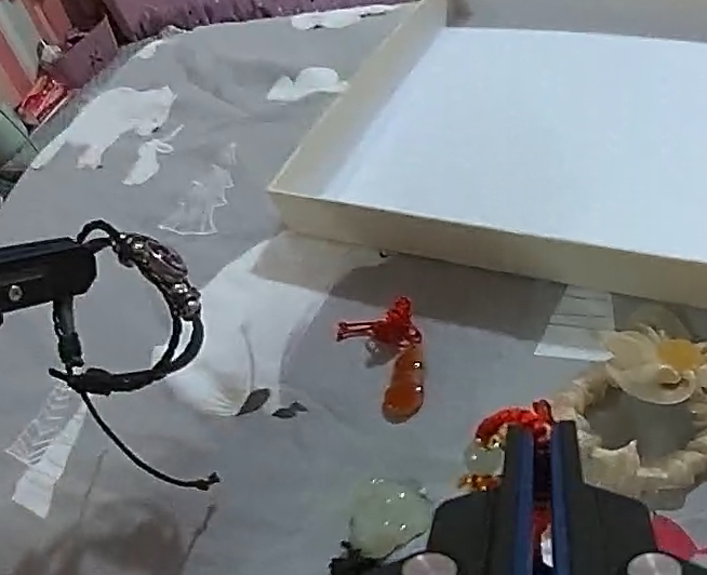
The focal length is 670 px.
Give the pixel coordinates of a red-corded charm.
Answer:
(524, 417)

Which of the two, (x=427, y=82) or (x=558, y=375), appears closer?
(x=558, y=375)

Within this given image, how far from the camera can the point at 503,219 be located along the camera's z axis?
1.080 ft

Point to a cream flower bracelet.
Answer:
[664, 412]

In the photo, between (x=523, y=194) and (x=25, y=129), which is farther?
(x=25, y=129)

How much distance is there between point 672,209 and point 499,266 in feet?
0.299

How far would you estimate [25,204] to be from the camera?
1.762 feet

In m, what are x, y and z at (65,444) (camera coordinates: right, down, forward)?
(-0.168, 0.086, 0.346)

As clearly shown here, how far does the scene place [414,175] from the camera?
0.373 m

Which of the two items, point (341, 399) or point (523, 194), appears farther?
point (523, 194)

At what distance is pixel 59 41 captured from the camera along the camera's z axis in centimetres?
153.2

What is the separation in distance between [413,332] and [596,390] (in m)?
0.091

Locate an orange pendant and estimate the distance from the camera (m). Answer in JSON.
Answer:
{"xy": [403, 383], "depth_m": 0.288}

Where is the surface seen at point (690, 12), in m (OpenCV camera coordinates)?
(0.210, -0.182, 0.365)

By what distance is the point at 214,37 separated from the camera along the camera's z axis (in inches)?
23.66

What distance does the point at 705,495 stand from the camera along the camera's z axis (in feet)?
0.689

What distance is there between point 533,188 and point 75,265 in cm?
22.7

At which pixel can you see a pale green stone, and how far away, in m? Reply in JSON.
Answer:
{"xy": [387, 513], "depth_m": 0.254}

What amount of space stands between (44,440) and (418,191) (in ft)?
0.860

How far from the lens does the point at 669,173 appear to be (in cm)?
30.8

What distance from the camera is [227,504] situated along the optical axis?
0.939ft
